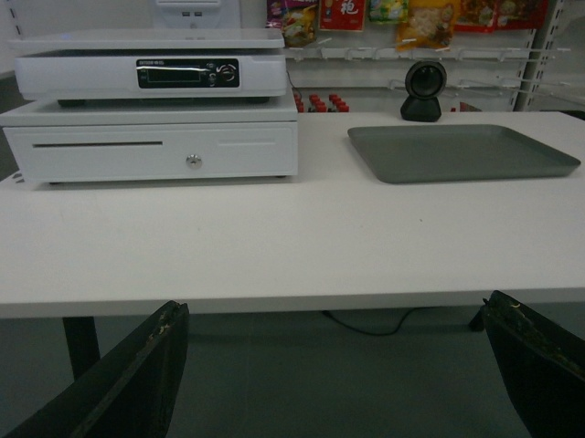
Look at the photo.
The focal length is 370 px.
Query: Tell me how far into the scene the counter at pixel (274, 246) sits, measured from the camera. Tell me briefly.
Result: It's 41.5 centimeters away.
